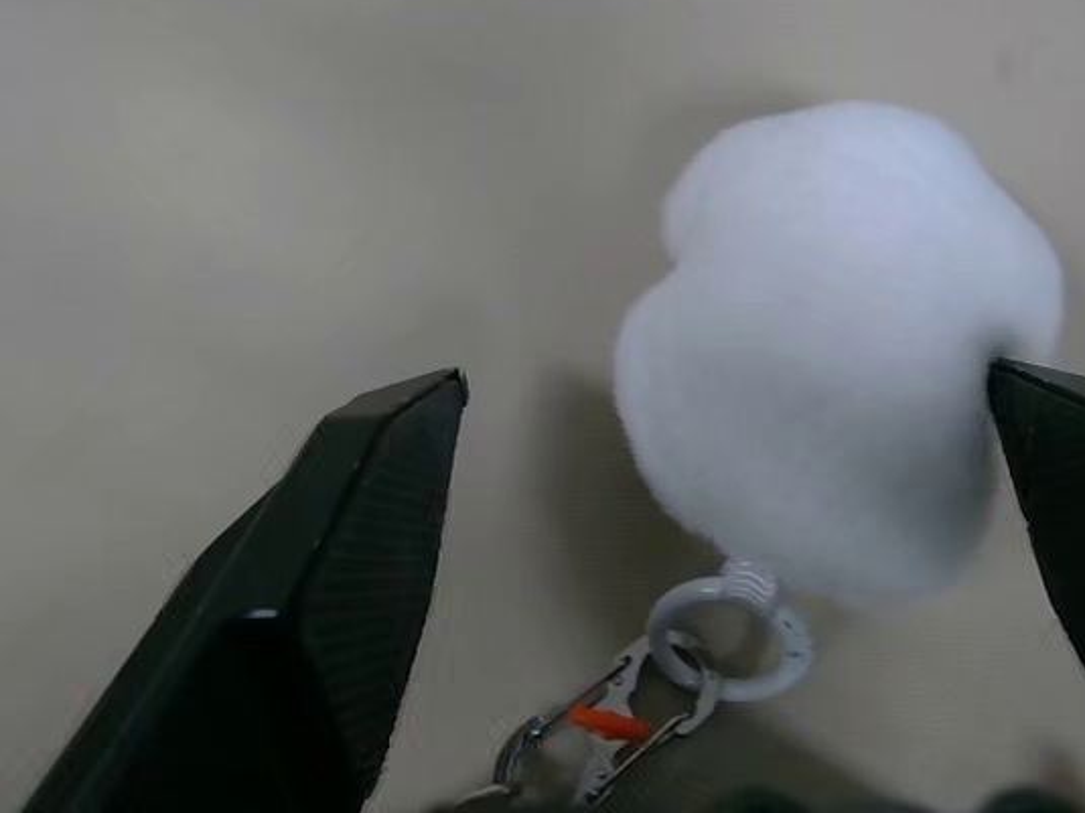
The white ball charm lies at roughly 9.2 cm from the camera.
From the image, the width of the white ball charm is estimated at 4.1 cm.
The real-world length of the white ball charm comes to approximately 6.1 cm.
